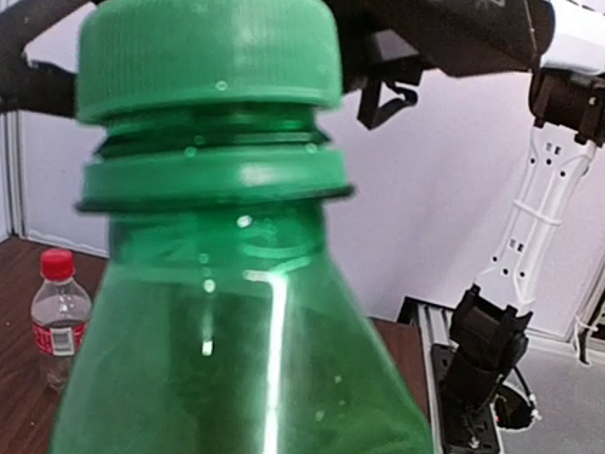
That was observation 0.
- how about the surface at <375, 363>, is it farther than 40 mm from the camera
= yep
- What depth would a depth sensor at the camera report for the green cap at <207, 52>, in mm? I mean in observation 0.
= 55
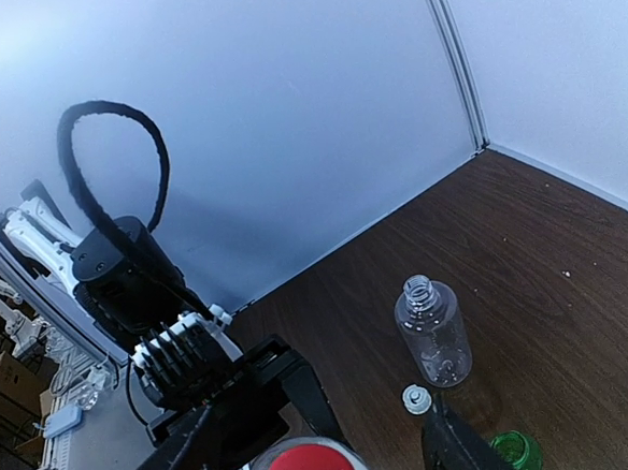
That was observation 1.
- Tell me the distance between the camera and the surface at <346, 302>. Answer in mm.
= 603
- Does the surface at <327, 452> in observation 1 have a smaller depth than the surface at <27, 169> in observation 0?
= yep
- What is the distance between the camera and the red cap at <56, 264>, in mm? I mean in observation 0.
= 386
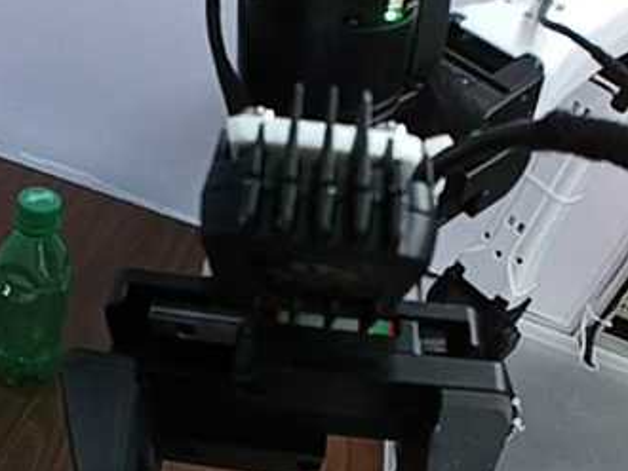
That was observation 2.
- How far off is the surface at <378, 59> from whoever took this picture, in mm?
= 178
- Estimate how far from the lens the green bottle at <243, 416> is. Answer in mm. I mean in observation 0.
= 51
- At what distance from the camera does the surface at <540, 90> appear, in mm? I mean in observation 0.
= 425
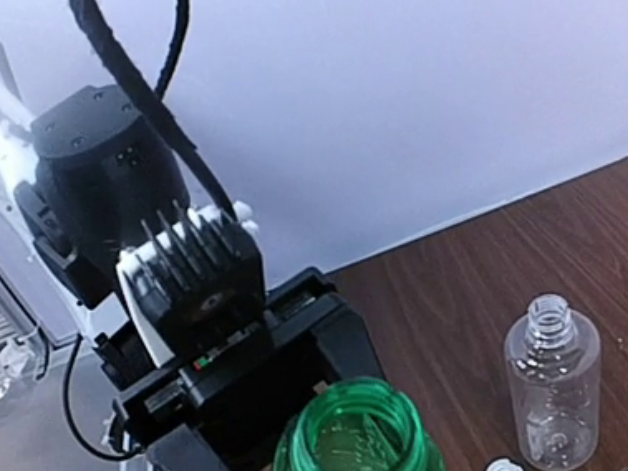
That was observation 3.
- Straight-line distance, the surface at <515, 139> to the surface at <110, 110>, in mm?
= 618
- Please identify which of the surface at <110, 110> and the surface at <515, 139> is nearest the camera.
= surface at <110, 110>
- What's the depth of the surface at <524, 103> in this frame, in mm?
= 696
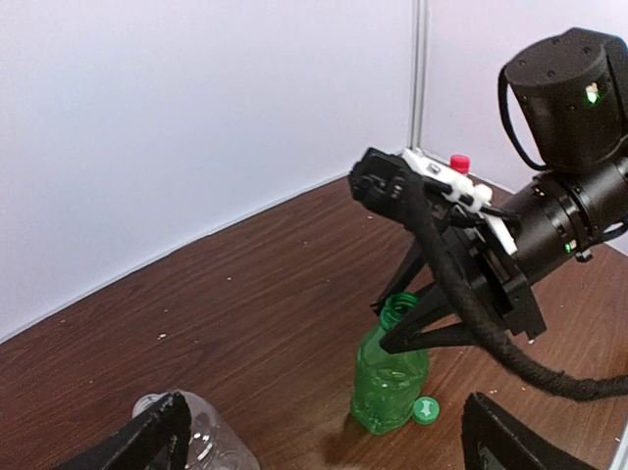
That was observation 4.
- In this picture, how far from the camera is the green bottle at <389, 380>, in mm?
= 238
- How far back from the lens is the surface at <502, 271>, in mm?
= 155
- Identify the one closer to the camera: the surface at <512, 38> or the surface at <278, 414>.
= surface at <278, 414>
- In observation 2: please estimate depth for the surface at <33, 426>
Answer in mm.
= 427
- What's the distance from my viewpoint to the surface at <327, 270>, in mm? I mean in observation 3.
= 774
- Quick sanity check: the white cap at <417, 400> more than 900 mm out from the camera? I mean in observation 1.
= nope
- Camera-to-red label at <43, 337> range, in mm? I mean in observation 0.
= 396
